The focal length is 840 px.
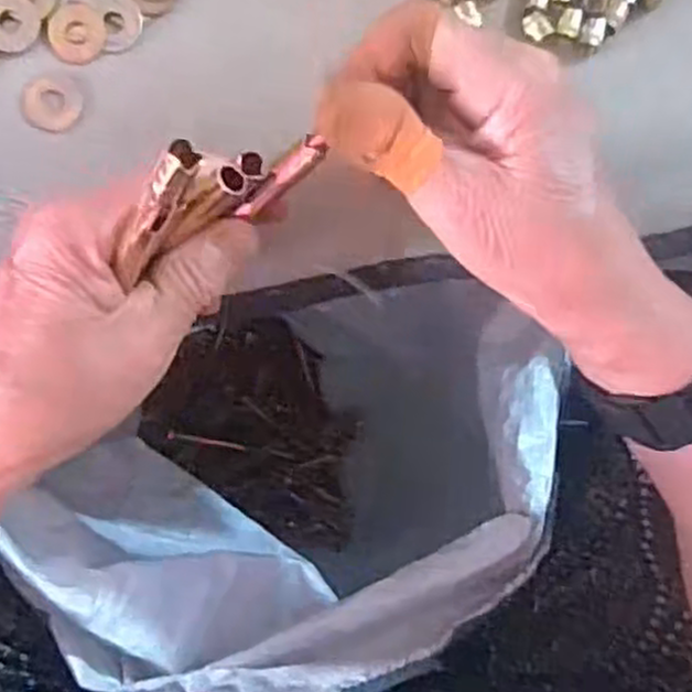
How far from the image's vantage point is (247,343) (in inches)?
30.13

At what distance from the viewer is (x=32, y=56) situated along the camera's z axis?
0.316 metres

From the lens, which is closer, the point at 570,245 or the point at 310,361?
the point at 570,245

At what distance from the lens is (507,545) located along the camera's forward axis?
0.402 meters

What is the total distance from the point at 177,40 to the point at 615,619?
1.041 feet

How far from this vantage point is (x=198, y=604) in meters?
0.408

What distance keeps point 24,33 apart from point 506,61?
18.4 centimetres

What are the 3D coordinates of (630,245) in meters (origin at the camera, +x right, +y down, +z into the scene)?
(0.089, -0.031, 0.266)

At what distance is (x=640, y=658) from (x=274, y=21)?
32.0cm

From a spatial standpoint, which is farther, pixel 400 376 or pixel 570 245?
pixel 400 376

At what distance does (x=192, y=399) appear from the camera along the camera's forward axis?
0.768 metres

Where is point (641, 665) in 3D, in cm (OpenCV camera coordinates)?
(13.5, 14.5, 38.6)

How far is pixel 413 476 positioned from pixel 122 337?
1.758 ft

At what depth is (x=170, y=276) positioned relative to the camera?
0.267 metres

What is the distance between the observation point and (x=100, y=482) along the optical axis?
22.42 inches

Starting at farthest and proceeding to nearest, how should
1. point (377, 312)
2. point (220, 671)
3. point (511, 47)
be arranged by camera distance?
point (377, 312) > point (220, 671) > point (511, 47)

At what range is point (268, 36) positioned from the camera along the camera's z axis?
1.092ft

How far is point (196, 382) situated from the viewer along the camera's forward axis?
30.18 inches

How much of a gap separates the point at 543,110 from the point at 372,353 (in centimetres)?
51.1

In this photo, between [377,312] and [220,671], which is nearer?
[220,671]

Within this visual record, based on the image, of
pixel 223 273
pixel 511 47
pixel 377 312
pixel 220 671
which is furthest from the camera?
pixel 377 312

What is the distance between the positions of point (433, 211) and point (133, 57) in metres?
0.144

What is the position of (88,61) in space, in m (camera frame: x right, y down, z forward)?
(-0.098, -0.108, 0.319)
